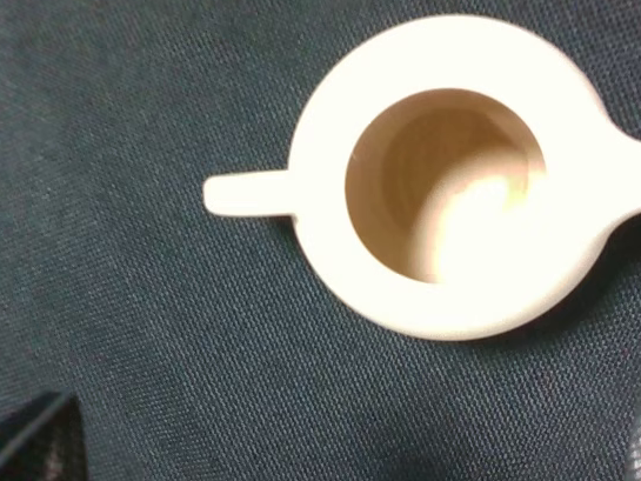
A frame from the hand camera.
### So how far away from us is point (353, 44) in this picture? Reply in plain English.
The distance between the camera and point (353, 44) comes out to 23.0 cm.

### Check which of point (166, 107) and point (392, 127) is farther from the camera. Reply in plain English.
Of point (166, 107) and point (392, 127), the more distant from the viewpoint is point (166, 107).

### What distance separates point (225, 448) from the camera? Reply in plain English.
The estimated depth of point (225, 448) from the camera is 25.8 cm.

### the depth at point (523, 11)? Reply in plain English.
In this image, the depth of point (523, 11) is roughly 21.8 cm.

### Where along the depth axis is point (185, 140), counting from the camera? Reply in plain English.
The distance between the lens and point (185, 140) is 24.6 cm.

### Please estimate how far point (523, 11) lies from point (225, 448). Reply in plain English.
The vector from point (523, 11) to point (225, 448) has a length of 17.7 cm.

